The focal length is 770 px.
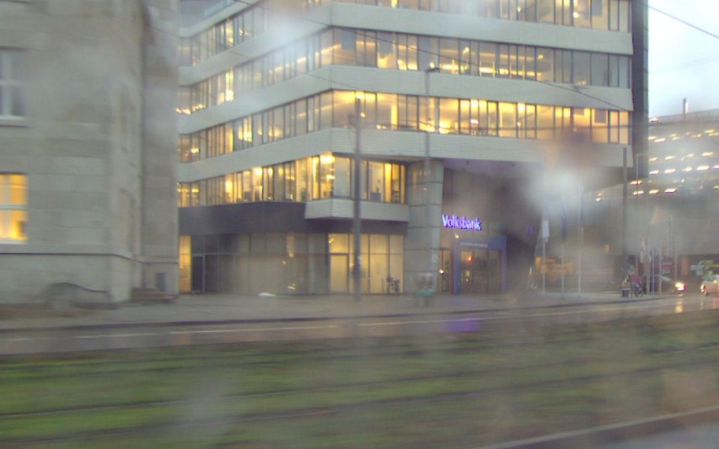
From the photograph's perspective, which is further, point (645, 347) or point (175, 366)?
point (645, 347)

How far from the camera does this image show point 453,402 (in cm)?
767

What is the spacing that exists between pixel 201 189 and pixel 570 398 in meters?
55.7

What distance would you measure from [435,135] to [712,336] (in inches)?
1320

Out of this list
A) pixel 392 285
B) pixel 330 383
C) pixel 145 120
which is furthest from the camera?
pixel 392 285

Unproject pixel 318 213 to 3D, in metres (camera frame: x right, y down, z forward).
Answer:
(-2.56, -0.64, 48.95)

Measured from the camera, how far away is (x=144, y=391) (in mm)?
8342

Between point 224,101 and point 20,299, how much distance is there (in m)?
36.0

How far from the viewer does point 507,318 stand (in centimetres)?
1963

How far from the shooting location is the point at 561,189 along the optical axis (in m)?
40.1

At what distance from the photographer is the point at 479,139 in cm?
4937

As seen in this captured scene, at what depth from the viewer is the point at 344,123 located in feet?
155

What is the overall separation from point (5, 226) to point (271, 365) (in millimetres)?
15817

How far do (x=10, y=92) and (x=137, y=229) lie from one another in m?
8.31

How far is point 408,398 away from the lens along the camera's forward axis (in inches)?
308

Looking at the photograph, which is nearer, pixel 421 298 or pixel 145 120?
pixel 421 298

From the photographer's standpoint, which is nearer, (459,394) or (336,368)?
(459,394)

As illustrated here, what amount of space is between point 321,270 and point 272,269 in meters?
3.13

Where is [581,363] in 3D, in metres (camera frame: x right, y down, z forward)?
(3.13, 1.89, 10.72)

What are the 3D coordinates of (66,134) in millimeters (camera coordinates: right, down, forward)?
(-8637, -2534, 23344)

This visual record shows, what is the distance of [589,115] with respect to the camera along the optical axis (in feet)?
179

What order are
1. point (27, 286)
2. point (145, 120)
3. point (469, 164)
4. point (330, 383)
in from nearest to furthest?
1. point (330, 383)
2. point (27, 286)
3. point (145, 120)
4. point (469, 164)

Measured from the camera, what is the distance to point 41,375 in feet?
31.2
